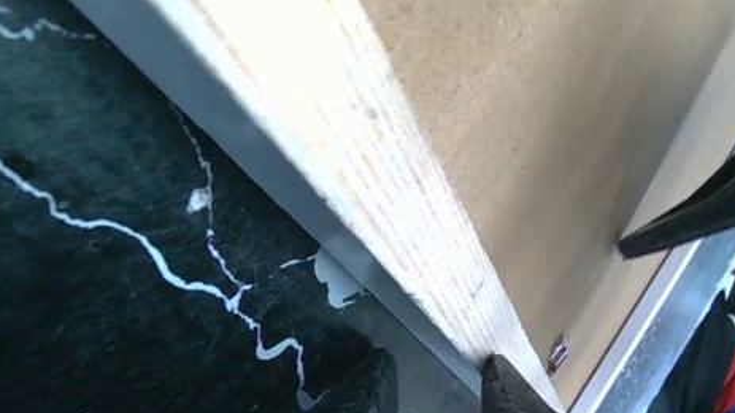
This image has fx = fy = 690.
What's the left-right separation from the fingertips to the brown backing board at 589,19 in cm? -> 3.3 to the right
What's the along-axis gap between the gripper tips and the brown backing board at 589,19 in cm? -> 5.5
